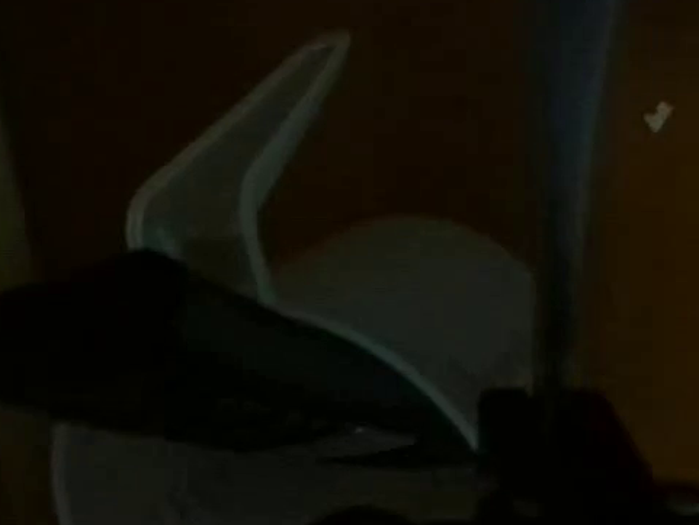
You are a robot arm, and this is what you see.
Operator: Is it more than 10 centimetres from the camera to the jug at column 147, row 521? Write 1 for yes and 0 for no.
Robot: 1
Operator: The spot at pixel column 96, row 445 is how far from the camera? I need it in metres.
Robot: It's 0.287 metres away.
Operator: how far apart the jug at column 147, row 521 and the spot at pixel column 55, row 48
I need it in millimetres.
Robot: Straight line: 177 millimetres.
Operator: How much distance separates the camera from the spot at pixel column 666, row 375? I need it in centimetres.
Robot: Looks like 33.5 centimetres.
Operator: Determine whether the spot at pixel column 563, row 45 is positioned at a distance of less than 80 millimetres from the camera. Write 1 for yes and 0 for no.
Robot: 0
